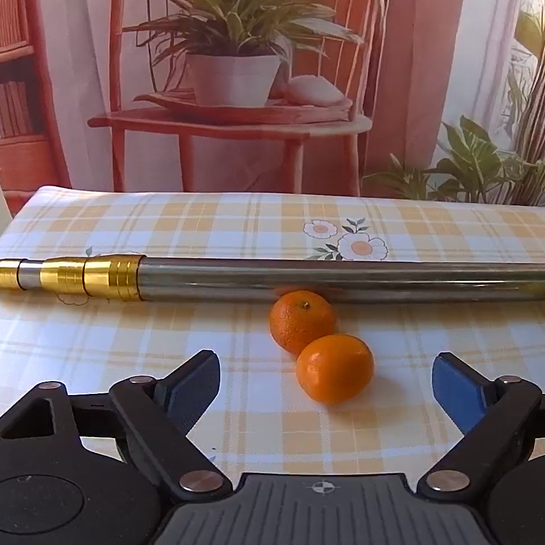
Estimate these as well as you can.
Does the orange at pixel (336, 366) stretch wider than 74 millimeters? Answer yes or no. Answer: No
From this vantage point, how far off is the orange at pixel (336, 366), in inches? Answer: 8.0 inches from the camera.
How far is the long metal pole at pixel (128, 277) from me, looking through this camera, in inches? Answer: The long metal pole at pixel (128, 277) sits about 9.6 inches away.
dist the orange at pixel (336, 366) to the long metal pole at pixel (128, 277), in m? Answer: roughly 0.142 meters
